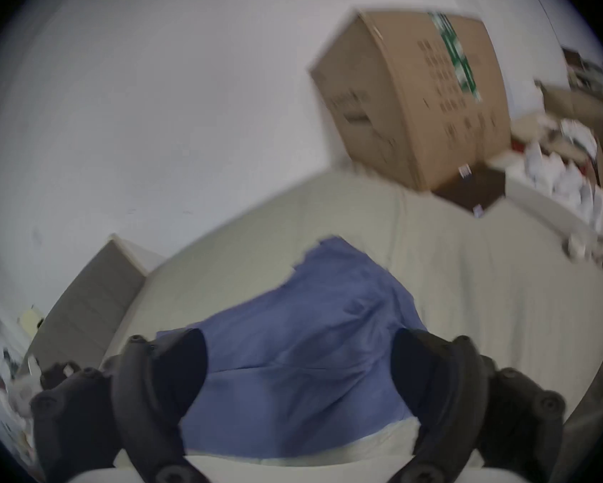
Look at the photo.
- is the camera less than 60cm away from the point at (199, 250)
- no
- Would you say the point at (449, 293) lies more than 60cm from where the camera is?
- no
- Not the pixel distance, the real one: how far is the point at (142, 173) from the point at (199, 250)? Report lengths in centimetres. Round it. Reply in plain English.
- The 3D distance between the point at (142, 173) and the point at (199, 250) comes to 56cm.
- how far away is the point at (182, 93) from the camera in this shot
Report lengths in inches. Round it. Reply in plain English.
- Along the camera's viewing axis, the point at (182, 93) is 28in out.
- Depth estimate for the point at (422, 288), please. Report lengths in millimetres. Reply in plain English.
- Looking through the camera, the point at (422, 288) is about 308mm away.
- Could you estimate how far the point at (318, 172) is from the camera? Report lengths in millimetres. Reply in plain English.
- Along the camera's viewing axis, the point at (318, 172) is 1031mm out.
